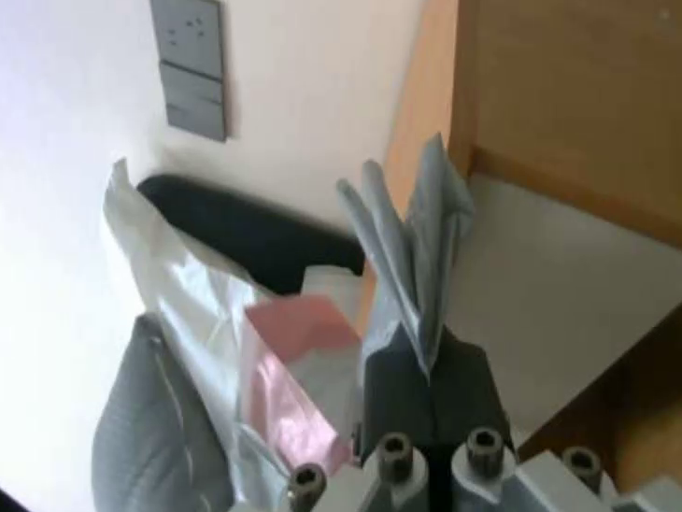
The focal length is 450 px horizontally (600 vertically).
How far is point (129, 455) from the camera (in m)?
0.653
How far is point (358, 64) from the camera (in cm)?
57.3
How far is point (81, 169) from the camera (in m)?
0.749
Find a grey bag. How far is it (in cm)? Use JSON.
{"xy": [162, 491], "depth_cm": 62.4}
